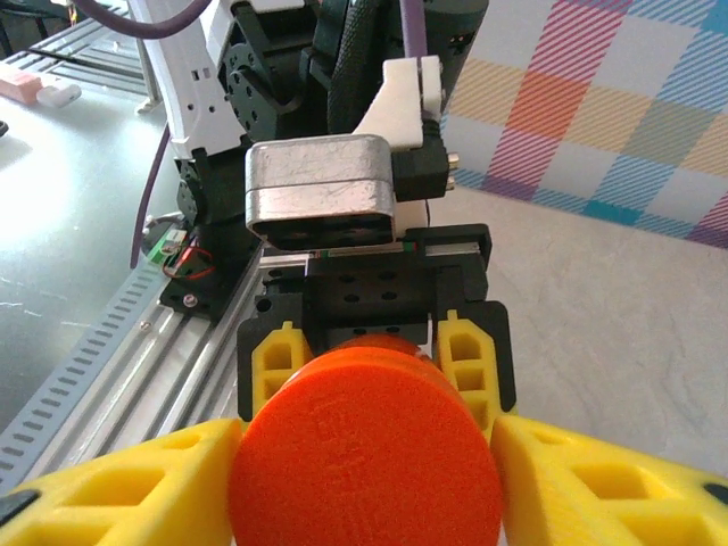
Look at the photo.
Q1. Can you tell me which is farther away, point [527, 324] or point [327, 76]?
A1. Point [527, 324]

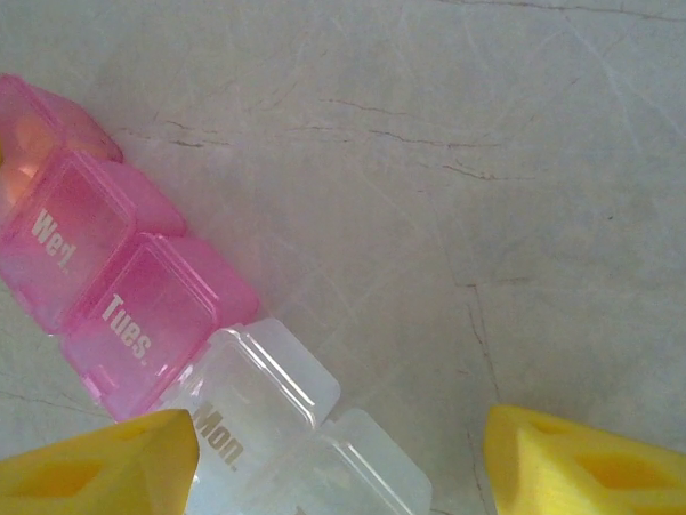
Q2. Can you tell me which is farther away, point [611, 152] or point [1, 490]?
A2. Point [611, 152]

